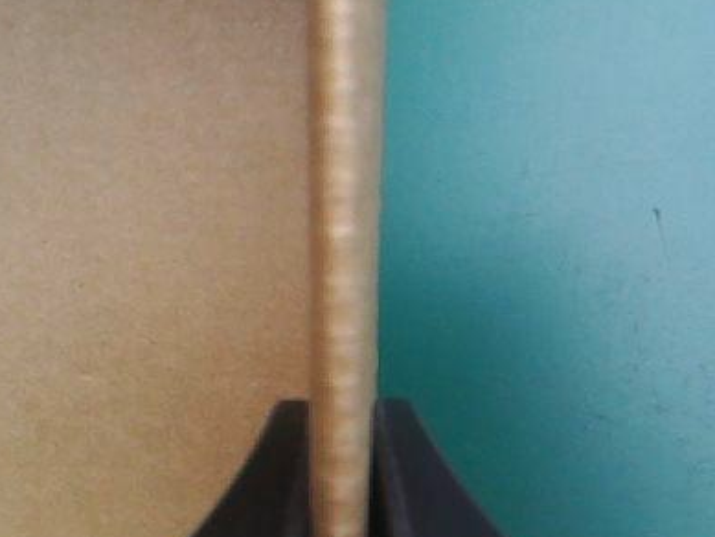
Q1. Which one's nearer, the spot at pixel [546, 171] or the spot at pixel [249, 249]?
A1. The spot at pixel [249, 249].

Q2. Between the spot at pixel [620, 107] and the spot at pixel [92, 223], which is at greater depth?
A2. The spot at pixel [620, 107].

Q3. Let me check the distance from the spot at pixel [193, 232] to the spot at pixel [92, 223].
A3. 0.021 meters.

